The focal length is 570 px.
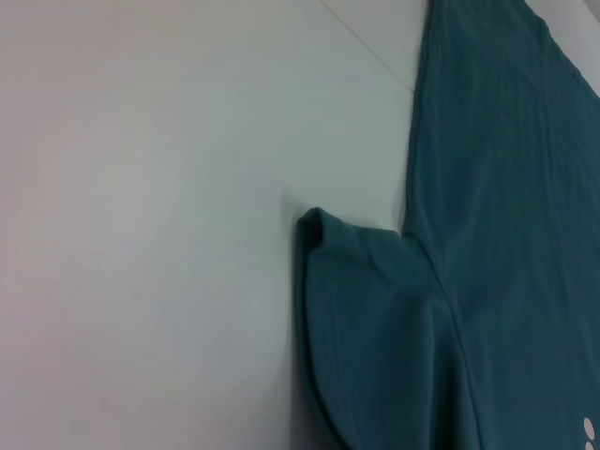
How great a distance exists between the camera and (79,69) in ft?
0.661

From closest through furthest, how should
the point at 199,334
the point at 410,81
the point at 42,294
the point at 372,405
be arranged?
the point at 42,294 → the point at 199,334 → the point at 372,405 → the point at 410,81

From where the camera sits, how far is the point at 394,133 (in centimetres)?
34.0

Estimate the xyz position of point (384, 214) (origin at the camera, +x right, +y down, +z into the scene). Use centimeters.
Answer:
(4.8, -0.8, 30.0)

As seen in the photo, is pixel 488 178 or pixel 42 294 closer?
pixel 42 294

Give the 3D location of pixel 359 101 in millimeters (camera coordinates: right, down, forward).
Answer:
(37, -72, 325)

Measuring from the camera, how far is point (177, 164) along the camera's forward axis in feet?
0.709

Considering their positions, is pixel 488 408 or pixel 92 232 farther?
pixel 488 408

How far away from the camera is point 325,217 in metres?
0.247

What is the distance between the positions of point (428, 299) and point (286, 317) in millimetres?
91

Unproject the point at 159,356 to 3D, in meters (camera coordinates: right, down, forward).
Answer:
(-0.042, 0.041, 0.182)

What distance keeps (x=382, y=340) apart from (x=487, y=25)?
0.365 metres

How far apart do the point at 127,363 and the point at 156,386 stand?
0.012 metres

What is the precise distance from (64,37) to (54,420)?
129 millimetres

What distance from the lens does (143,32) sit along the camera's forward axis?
230 mm

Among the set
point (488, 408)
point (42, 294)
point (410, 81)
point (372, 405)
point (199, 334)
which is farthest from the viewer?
point (410, 81)

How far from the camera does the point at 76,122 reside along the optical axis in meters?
0.193

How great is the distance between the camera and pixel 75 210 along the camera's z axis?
18.0cm

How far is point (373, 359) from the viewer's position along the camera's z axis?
0.246 m

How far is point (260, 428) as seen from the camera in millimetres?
197

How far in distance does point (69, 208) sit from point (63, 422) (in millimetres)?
64

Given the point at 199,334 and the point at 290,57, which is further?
the point at 290,57

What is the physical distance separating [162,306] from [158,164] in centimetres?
5.4
